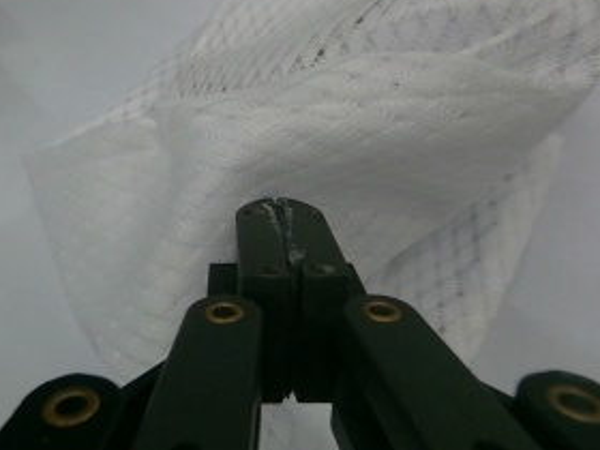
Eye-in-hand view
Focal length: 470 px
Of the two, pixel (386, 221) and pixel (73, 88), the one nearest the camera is pixel (386, 221).
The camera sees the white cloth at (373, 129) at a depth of 5.4 inches.
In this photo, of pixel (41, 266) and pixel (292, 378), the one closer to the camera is pixel (292, 378).
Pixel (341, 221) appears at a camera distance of 5.8 inches.
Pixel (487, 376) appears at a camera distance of 5.4 inches.
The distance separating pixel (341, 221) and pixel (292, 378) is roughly 2.8 inches.
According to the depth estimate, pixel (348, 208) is 5.8 inches from the camera.
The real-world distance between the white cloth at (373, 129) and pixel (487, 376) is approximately 3.0 inches.
